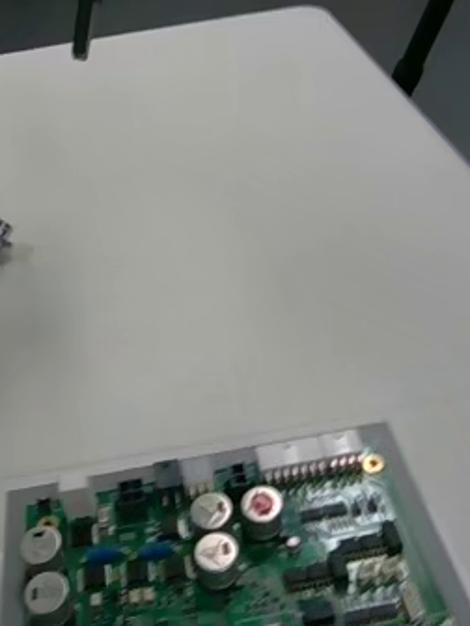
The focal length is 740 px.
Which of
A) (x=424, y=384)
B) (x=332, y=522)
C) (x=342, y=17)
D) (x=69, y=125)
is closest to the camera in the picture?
(x=332, y=522)

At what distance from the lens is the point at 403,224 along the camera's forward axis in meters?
0.759

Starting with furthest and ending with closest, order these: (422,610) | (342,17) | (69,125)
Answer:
1. (342,17)
2. (69,125)
3. (422,610)

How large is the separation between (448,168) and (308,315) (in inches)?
11.69

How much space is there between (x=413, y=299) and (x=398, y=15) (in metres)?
2.927

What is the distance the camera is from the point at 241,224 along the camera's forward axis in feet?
2.540

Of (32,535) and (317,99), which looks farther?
(317,99)

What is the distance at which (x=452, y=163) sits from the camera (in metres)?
0.845

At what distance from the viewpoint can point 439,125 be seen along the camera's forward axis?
96.94 inches

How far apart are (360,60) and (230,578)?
919 millimetres

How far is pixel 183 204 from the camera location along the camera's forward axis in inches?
31.85

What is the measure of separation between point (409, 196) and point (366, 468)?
0.493 metres

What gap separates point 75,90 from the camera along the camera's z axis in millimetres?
1070

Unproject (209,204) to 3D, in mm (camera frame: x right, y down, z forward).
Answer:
(-28, -122, 806)

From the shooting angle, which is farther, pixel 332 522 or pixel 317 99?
pixel 317 99

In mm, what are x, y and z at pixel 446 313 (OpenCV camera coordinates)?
(183, -1, 658)

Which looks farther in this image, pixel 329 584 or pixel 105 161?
pixel 105 161

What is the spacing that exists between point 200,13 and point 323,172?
2946 millimetres

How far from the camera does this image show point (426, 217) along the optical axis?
769mm

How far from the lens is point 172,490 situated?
35.1 centimetres

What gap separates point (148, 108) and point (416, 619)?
32.43 inches

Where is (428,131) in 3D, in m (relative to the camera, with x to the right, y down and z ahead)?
(0.236, -0.224, 0.901)

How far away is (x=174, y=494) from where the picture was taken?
0.351m
